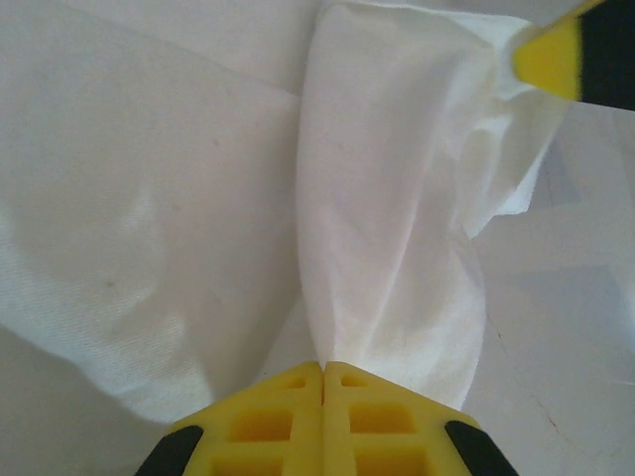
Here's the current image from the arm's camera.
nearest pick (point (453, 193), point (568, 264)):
point (453, 193)
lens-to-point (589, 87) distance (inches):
6.9
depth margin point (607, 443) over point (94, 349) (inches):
6.7
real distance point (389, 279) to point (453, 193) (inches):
2.4
